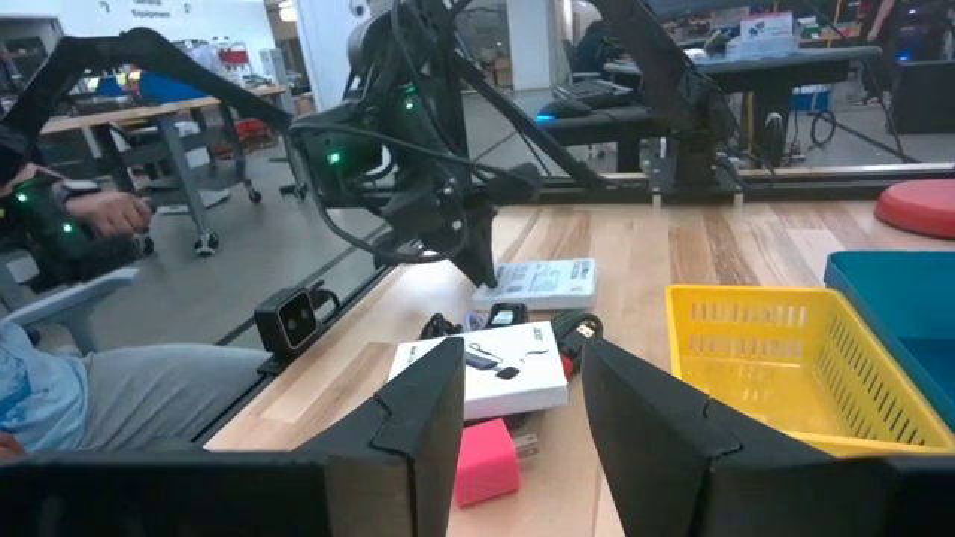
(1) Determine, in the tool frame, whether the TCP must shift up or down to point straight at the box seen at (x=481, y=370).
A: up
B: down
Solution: B
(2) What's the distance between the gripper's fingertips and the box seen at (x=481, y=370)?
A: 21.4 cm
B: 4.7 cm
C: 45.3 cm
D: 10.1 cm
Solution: A
